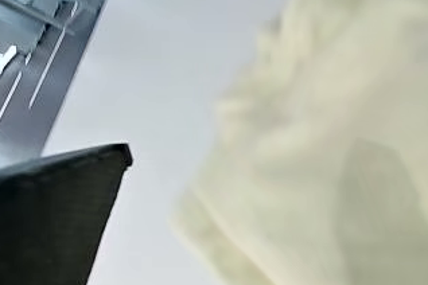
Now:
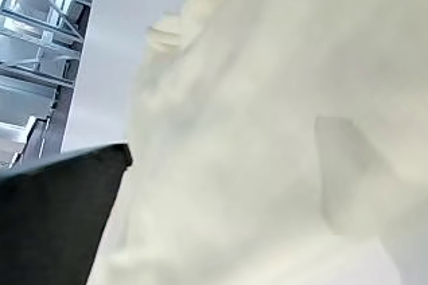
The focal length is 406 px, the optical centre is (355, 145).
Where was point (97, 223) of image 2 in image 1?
on the gripper
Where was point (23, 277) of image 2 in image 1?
on the gripper
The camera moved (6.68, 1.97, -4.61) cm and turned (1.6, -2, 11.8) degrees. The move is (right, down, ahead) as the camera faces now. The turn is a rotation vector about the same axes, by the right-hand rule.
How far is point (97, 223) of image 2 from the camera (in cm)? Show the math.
Match in image 1: it moves with the camera, so can't triangulate
Depth by eye ≈ 8.8 cm
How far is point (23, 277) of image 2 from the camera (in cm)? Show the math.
Match in image 1: it moves with the camera, so can't triangulate
Depth by eye ≈ 6.4 cm
